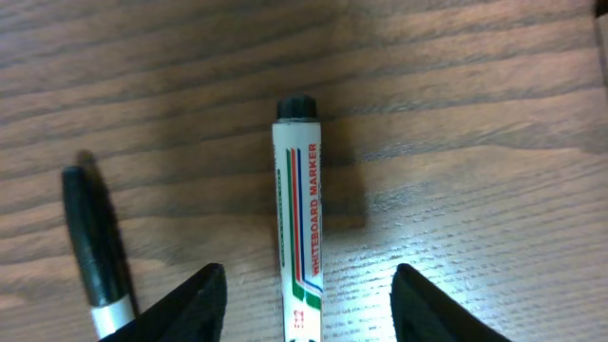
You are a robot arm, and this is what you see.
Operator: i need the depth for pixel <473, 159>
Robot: 4.4in
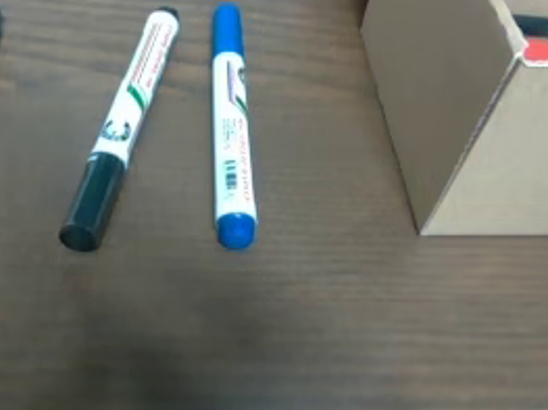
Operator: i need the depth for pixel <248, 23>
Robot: 13.9in
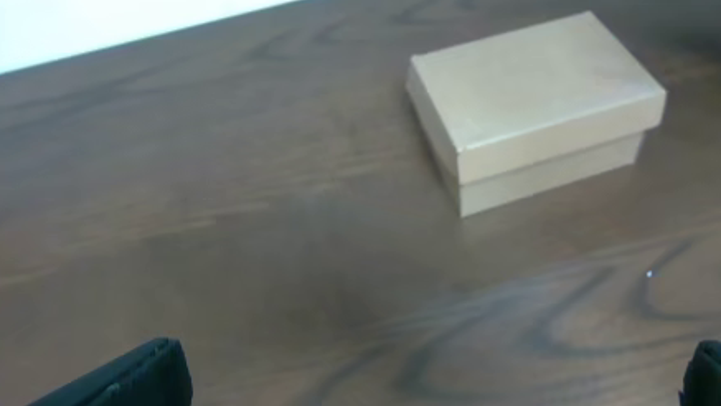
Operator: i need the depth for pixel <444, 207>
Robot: 21.1in
